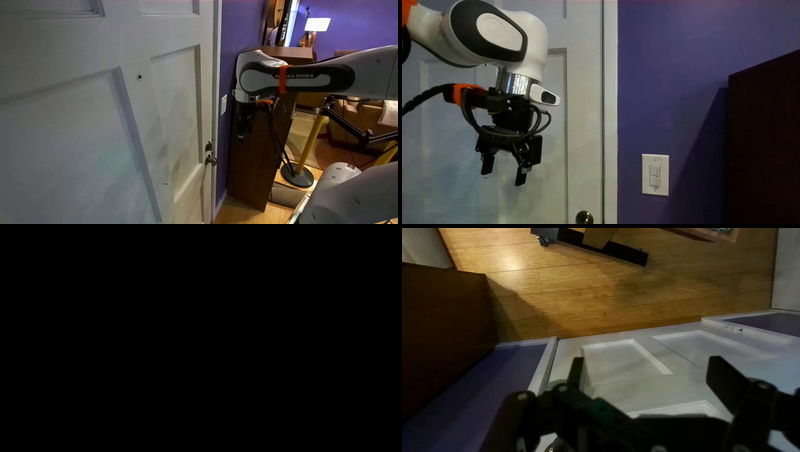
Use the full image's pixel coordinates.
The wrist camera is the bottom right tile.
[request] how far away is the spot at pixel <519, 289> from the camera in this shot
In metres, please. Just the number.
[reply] 1.283
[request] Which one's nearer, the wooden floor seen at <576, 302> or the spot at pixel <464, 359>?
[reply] spot at pixel <464, 359>
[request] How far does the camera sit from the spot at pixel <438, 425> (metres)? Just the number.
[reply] 0.563
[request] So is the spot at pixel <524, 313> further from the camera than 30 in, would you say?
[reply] yes
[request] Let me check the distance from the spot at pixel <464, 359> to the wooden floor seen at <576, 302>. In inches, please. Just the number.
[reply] 25.5
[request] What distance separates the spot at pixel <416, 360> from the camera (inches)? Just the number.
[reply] 25.9
